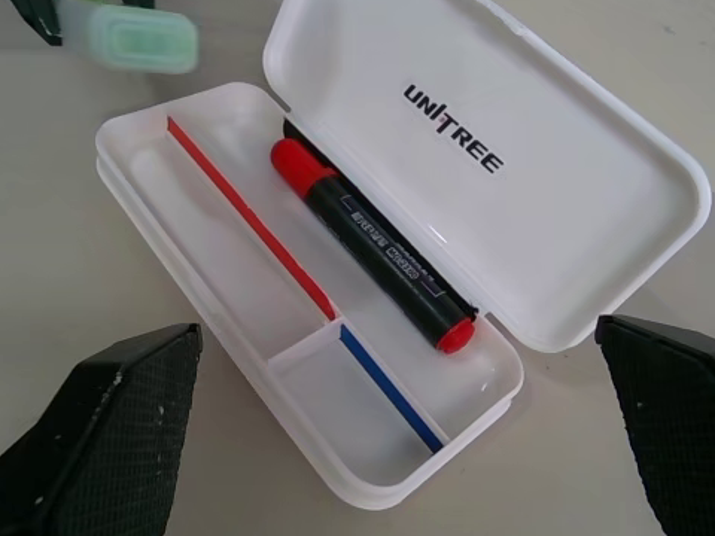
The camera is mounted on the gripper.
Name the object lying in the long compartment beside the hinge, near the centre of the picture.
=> It is a black marker with a red cap and a red end.
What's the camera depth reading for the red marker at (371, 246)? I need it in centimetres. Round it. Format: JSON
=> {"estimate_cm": 26}
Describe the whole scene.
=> An open white case with compartments lies on a pale surface, with a red and black marker inside and red and blue strips along its divider. The lid has the word UNITREE printed on it. Black gripper fingers show at the left and right edges, and a blurry translucent green object is near the top left.
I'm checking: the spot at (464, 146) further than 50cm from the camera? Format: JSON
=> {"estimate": false}
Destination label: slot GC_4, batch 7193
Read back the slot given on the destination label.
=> The slot is GC_4.
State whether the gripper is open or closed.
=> It is open.
